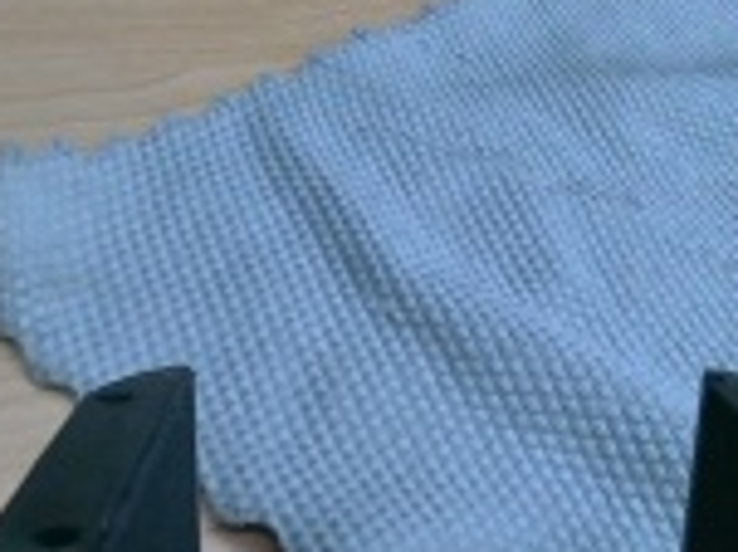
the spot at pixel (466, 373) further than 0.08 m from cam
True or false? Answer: True.
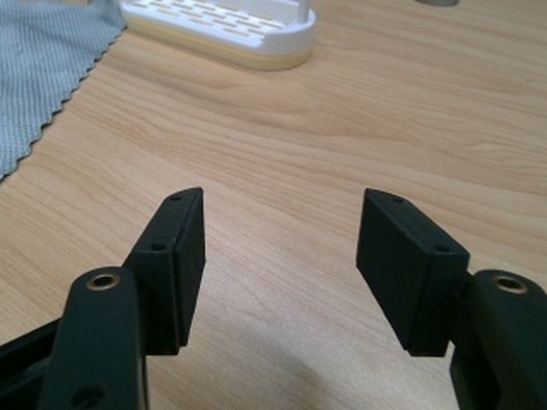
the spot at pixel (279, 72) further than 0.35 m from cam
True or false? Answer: False.
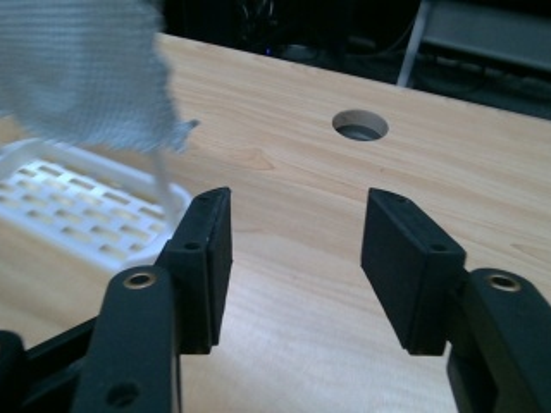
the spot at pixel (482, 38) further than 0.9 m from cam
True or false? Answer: True.
